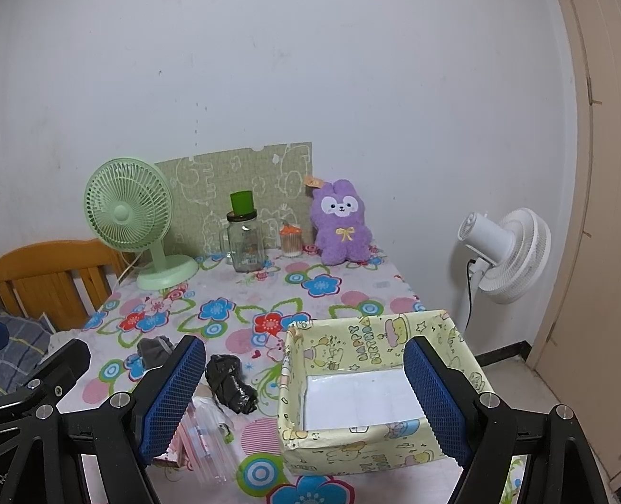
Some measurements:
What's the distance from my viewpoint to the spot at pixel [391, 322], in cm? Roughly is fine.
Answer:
33 cm
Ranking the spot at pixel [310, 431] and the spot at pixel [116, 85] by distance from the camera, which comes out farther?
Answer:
the spot at pixel [116, 85]
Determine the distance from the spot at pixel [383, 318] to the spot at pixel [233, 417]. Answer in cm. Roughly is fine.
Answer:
22 cm
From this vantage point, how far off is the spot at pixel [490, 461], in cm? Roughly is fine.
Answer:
5 cm
